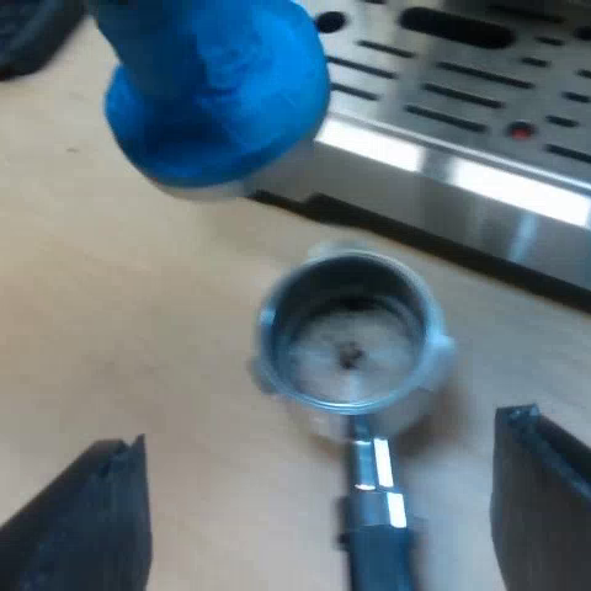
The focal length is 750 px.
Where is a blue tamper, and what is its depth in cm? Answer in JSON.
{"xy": [216, 99], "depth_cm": 14.9}
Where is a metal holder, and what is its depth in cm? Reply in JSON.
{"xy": [347, 339], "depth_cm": 26.2}
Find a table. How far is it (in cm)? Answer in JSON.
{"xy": [49, 320], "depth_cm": 35.0}
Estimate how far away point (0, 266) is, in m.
0.376
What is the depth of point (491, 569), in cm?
25.2
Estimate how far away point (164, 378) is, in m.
0.320
